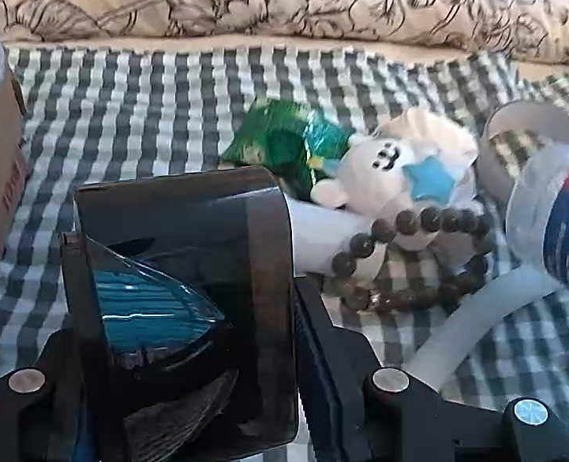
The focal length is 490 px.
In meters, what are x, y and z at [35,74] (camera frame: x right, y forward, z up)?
(-0.186, 0.319, 0.116)

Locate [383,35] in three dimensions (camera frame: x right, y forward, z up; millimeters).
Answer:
(89, 385, 163)

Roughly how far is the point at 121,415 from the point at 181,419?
0.012 metres

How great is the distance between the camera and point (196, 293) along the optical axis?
93 mm

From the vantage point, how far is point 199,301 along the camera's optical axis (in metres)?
0.094

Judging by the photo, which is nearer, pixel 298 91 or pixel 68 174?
pixel 68 174

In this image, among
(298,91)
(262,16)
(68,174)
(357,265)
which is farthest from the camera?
(262,16)

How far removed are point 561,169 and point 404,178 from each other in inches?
3.01

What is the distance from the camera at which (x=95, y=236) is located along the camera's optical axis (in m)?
0.086

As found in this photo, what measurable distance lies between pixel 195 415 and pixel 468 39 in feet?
1.316

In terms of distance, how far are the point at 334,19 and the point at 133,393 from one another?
0.355m

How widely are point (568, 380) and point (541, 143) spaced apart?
0.554ft

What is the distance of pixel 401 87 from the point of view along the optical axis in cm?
34.7

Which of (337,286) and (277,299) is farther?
(337,286)

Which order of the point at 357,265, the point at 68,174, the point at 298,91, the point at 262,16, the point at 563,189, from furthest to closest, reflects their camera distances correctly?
1. the point at 262,16
2. the point at 298,91
3. the point at 68,174
4. the point at 357,265
5. the point at 563,189

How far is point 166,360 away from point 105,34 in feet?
1.154

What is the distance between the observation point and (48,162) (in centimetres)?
26.5

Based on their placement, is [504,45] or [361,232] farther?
[504,45]

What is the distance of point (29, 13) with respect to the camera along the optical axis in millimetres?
335

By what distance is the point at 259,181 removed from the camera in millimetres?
100

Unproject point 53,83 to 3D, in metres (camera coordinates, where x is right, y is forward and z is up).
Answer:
(-0.167, 0.314, 0.106)

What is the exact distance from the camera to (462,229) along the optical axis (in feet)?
0.739

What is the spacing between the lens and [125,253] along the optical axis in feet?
0.289
